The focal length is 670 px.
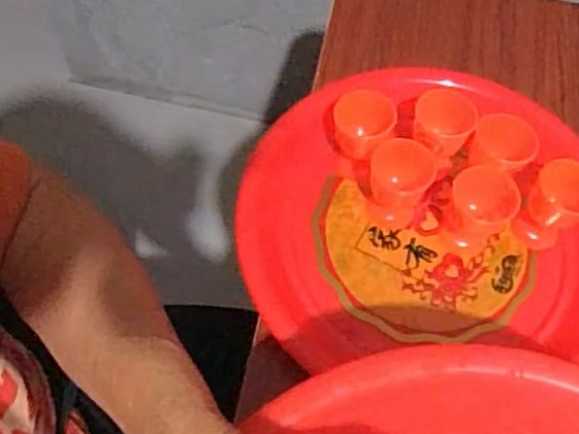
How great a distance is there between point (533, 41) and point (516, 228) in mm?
188

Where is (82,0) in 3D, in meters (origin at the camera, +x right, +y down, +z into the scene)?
(-0.321, -0.335, 1.028)

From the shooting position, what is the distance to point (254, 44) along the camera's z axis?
101.6cm

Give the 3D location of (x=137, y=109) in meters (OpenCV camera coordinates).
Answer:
(-0.274, -0.194, 1.204)

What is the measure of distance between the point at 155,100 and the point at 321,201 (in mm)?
788

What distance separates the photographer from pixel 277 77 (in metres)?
1.080

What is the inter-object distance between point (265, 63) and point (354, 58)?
1.638 feet

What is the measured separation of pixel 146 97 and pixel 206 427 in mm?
1007

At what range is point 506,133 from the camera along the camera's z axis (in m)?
0.450

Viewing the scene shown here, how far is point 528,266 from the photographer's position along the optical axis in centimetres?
45.9

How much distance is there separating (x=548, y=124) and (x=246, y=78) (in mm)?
684

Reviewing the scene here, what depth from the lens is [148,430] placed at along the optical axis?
0.270m

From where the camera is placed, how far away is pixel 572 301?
0.428m

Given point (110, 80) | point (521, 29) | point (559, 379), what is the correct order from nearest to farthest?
point (559, 379) → point (521, 29) → point (110, 80)

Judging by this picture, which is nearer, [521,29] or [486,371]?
[486,371]

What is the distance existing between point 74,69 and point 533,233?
94.8 cm

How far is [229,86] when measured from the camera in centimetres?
111.9

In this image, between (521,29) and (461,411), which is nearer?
(461,411)

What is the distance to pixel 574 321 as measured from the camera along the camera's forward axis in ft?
1.375

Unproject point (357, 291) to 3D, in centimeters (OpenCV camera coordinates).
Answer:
(4.6, 5.0, 44.6)

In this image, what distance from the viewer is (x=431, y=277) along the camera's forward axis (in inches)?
17.76

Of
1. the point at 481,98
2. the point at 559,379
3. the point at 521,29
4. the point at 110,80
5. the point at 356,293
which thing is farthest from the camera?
the point at 110,80

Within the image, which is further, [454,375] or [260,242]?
[260,242]
